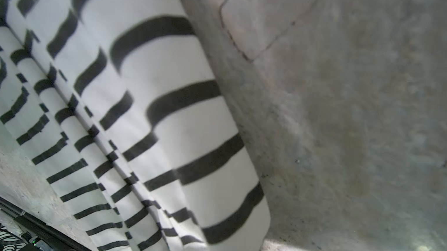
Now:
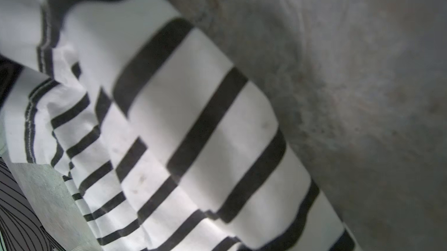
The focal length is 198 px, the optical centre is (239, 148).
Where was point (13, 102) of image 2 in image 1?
out of view
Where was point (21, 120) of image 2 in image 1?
out of view
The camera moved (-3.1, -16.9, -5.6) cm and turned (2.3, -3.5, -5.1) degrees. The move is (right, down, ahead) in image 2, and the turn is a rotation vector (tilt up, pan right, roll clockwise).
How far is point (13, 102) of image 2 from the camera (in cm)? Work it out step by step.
Same point in image 1: out of view, so can't triangulate
Depth by eye ≈ 11.4 cm
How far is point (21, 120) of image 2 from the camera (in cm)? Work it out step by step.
Same point in image 1: out of view, so can't triangulate
Depth by eye ≈ 12.1 cm
